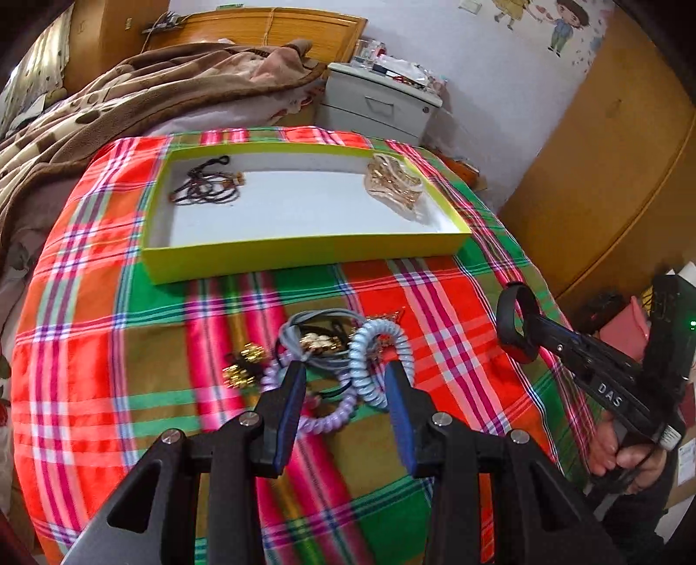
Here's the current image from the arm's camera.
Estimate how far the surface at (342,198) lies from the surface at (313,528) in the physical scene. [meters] about 0.272 m
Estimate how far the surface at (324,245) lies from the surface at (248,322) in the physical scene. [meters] about 0.072 m
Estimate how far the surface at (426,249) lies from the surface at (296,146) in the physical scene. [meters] about 0.175 m
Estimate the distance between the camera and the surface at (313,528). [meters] about 0.100 m
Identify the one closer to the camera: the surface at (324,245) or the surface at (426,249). the surface at (324,245)
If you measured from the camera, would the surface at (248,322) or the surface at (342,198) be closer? the surface at (248,322)
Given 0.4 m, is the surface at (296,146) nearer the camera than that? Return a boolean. true
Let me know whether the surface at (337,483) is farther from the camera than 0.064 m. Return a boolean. true
